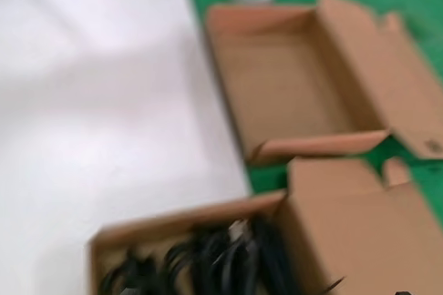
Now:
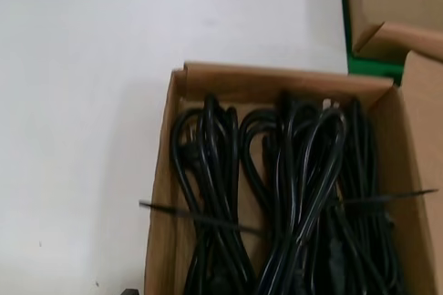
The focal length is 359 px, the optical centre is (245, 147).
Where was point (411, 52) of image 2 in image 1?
[295, 159]
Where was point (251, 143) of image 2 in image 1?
[175, 280]
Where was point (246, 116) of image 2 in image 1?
[166, 257]
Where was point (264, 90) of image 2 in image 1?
[178, 229]
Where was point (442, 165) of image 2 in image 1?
[342, 252]
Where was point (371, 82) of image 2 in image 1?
[267, 198]
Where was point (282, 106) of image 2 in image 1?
[197, 236]
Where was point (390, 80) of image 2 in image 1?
[283, 191]
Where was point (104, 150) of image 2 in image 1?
out of view
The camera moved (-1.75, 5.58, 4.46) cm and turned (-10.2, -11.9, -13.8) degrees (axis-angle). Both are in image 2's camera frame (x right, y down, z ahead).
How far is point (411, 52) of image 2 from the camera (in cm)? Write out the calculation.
In image 1: (295, 159)
Lens distortion: small
Without the rotation = (295, 159) rotated by (10.2, 11.9, 13.8) degrees = (378, 116)
Shift in y = 116 - 52 = 64 px
Pixels from centre = 116 - 147 = -31 px
Depth = (focal length · move down - pixels from centre · move ahead) / shift = (359 · 5.58 - (-31) · 4.46) / 64 = (2003.22 - (-138.26)) / 64 = 2141.48 / 64 = 33.5 cm
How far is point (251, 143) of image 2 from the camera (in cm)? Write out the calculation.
In image 1: (175, 280)
Lens distortion: small
Without the rotation = (175, 280) rotated by (10.2, 11.9, 13.8) degrees = (231, 199)
Shift in y = 199 - 143 = 56 px
Pixels from centre = 199 - 147 = 52 px
Depth = (focal length · move down - pixels from centre · move ahead) / shift = (359 · 5.58 - 52 · 4.46) / 56 = (2003.22 - 231.92) / 56 = 1771.3 / 56 = 31.6 cm
